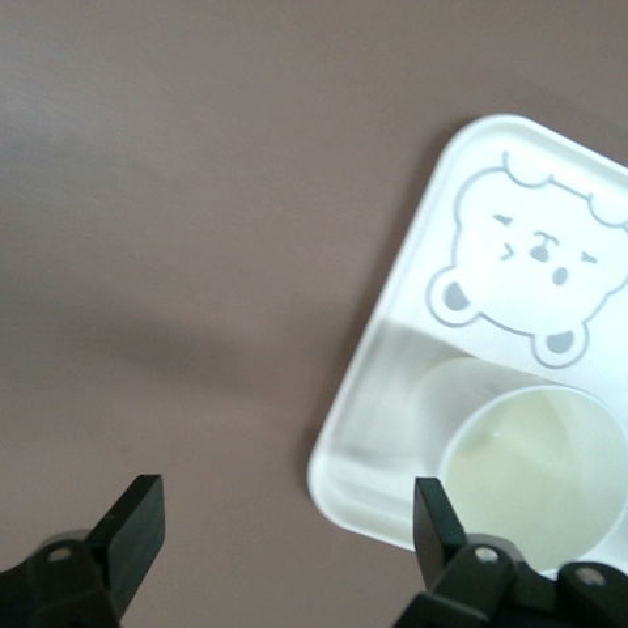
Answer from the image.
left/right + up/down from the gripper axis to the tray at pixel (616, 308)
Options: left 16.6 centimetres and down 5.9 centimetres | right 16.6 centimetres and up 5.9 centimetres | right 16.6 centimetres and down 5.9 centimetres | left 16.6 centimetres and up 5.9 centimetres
right 16.6 centimetres and up 5.9 centimetres
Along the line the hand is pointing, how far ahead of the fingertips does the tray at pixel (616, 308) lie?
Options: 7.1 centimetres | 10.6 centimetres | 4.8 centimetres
10.6 centimetres
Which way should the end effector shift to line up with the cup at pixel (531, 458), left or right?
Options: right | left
right
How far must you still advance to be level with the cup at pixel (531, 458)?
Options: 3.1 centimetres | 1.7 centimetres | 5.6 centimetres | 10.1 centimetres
10.1 centimetres
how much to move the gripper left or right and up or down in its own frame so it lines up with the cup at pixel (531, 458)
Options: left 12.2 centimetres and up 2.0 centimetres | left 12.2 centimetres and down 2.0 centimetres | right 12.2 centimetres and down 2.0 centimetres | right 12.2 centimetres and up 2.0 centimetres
right 12.2 centimetres and down 2.0 centimetres
